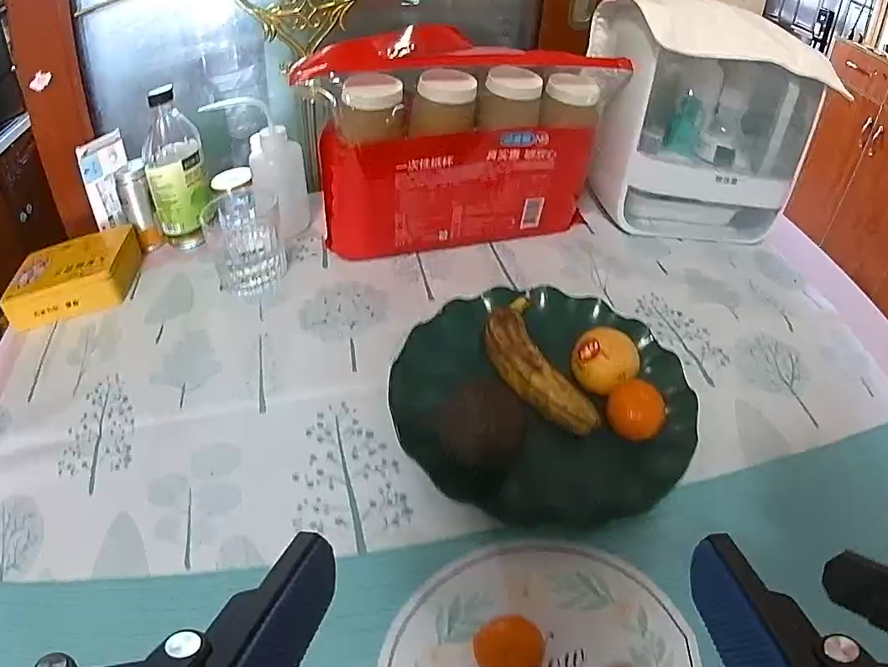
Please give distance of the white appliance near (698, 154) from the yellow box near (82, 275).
71.0 cm

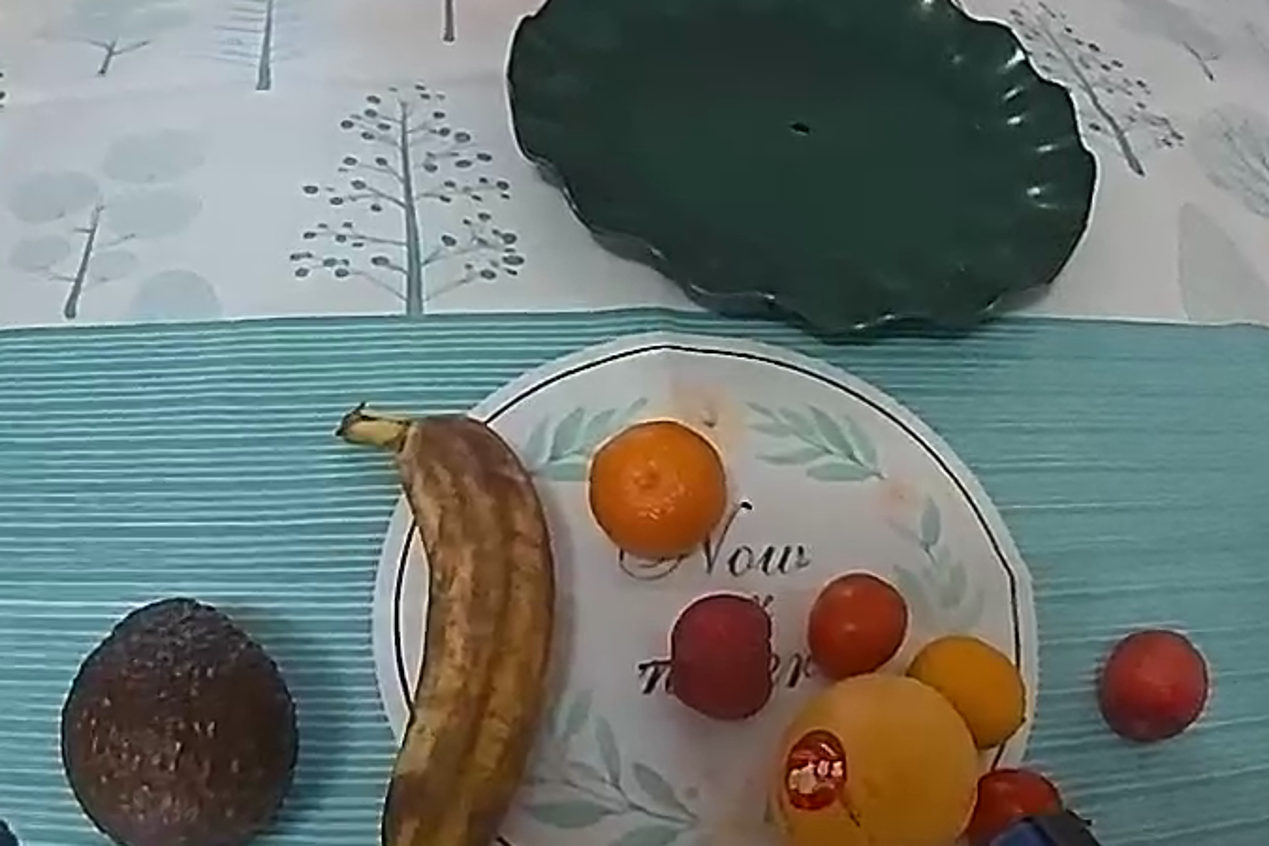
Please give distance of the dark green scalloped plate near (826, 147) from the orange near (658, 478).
19.8 cm

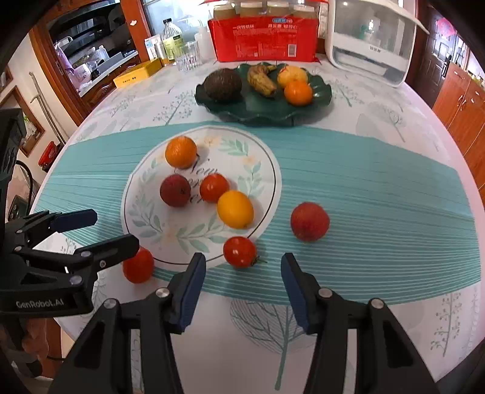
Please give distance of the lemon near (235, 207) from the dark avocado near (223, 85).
20.3 cm

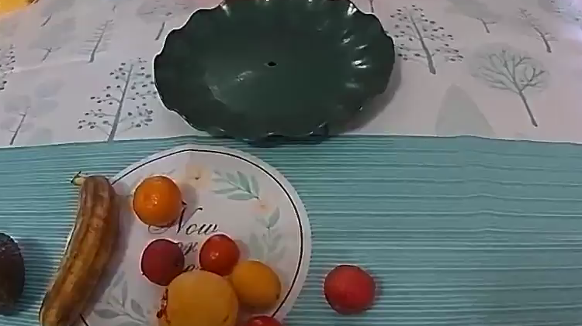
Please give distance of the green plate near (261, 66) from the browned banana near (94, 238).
24.5 cm

